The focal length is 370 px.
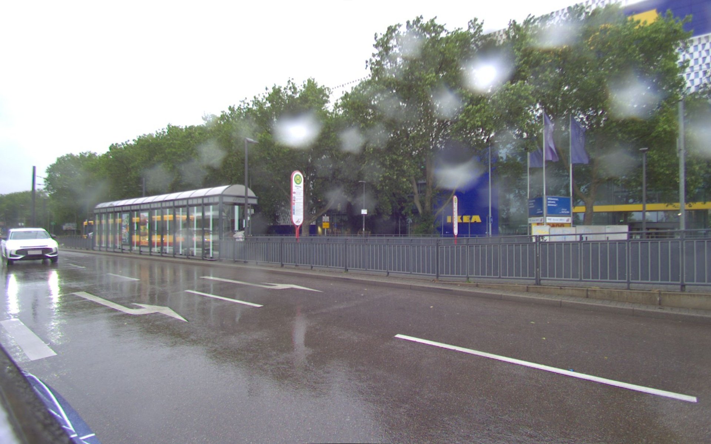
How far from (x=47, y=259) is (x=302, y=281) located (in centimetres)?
1574

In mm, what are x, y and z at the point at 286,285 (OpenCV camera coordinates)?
(-2087, 2067, 12117)

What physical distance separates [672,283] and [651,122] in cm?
2929

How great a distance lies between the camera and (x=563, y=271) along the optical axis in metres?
6.91

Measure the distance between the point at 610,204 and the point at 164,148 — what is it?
63.6m

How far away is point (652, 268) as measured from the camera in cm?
604

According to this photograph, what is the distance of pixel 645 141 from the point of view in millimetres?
29690

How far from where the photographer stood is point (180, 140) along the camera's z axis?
58.2m

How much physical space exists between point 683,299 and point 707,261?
666mm

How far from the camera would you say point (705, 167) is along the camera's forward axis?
25583 mm

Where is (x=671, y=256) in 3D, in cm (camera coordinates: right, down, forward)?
(514, 55, 590)

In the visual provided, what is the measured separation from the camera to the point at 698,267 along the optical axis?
5691mm

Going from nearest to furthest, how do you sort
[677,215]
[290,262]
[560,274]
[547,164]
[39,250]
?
[560,274], [290,262], [39,250], [547,164], [677,215]

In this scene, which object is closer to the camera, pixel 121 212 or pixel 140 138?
pixel 121 212

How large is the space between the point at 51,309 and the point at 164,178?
184 feet

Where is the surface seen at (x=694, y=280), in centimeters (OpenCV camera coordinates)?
(535, 90, 574)

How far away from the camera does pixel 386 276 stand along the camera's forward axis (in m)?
9.50

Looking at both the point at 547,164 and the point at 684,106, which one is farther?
the point at 547,164

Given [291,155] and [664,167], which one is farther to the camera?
[291,155]

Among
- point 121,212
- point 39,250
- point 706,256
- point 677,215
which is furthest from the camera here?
point 677,215

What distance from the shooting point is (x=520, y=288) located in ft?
23.8

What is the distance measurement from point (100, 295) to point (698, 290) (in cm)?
1145

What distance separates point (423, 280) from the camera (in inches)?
339
